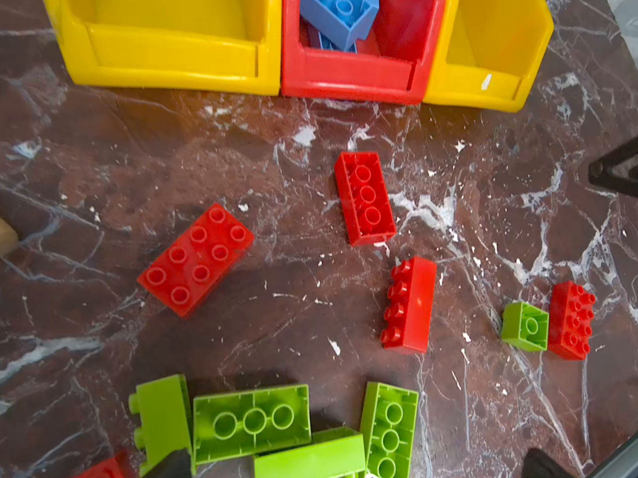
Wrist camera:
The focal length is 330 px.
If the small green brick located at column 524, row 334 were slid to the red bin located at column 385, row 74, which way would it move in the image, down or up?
Up
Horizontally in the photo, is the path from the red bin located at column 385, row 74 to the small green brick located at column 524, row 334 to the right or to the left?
Right
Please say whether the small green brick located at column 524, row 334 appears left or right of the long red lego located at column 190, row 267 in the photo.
Right
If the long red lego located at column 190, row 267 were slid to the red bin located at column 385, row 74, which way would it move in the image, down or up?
Up
